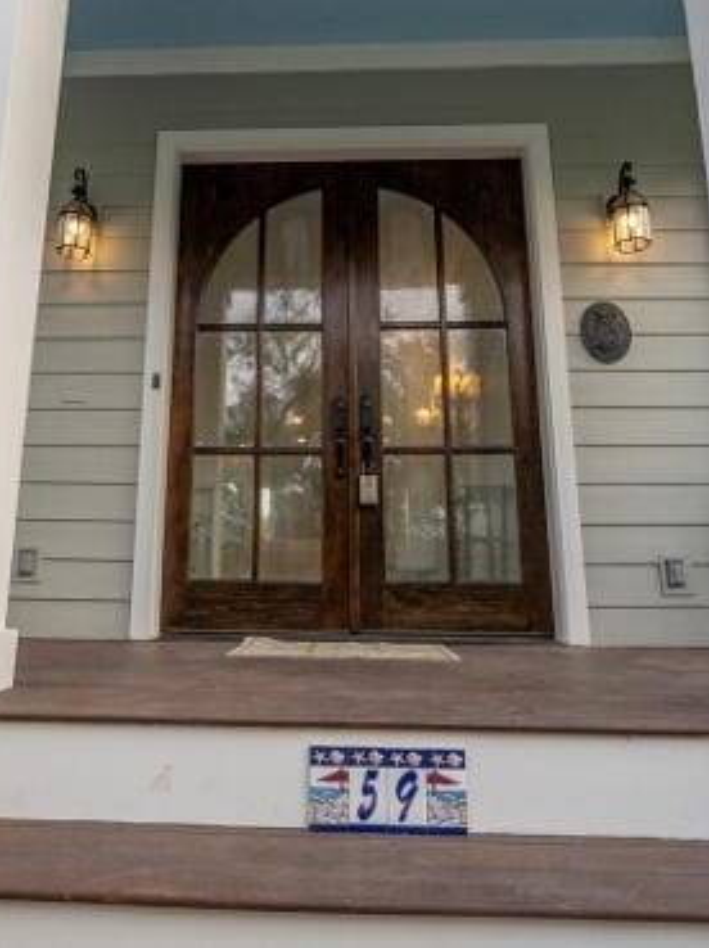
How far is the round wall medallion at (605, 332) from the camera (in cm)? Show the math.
Edge pixels: (606, 300), (606, 365)
Real size ≈ 26.3 cm
Apparent size = 365 - 300 = 65 px
Focal length ≈ 740 px
Depth = focal length * real size / apparent size = 740 * 26.3 / 65 = 299.4 cm
